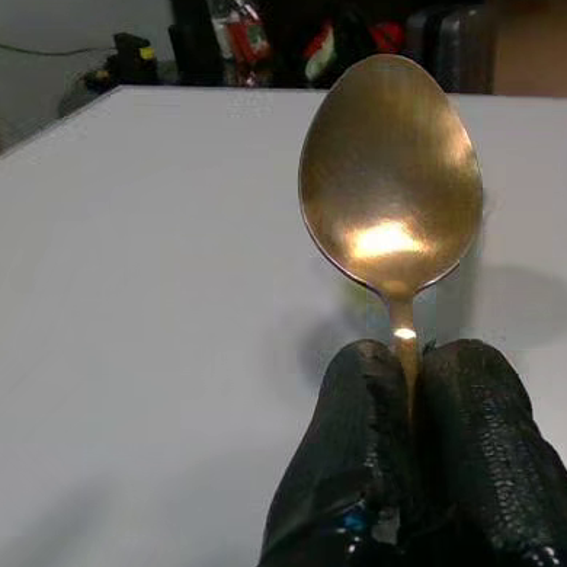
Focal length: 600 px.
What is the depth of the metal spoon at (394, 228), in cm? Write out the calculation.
True size ≈ 3.8 cm
Edges: (334, 264), (480, 180)
Size in the image = √((480 - 334)² + (264 - 180)²) = 168 px
Depth = focal length × true size / size in the image = 600 × 3.8 / 168 = 13.6 cm
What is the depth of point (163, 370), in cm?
30.7
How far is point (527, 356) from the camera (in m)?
0.300
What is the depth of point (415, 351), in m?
0.118
